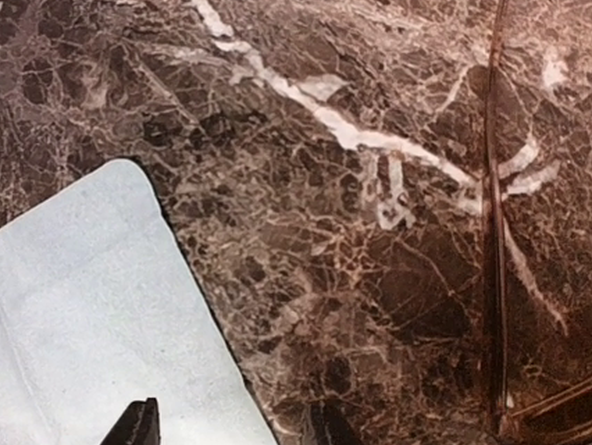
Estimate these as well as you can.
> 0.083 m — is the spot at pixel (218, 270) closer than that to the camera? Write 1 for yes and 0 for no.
0
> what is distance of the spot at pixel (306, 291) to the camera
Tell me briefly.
I'd say 0.136 m.
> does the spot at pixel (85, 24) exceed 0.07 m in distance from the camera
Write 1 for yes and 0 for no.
1
